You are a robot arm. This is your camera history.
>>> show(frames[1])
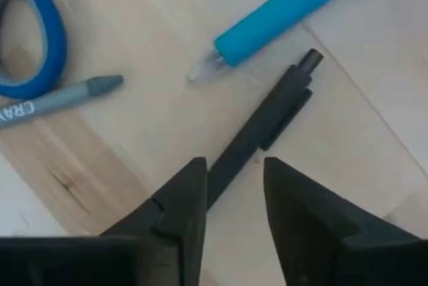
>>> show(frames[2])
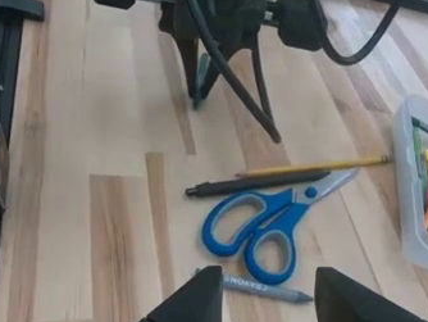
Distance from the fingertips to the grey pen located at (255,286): 18.6 cm.
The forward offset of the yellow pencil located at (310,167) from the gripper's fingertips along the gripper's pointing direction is 27.9 cm.
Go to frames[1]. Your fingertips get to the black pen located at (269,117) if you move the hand 1.4 cm to the right, 1.0 cm up and 2.2 cm forward.
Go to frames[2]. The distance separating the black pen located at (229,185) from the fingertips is 23.2 cm.
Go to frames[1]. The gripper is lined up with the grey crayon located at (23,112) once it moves 8.4 cm to the left and 1.0 cm up.
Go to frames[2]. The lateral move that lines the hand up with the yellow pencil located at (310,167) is 6.3 cm to the right.
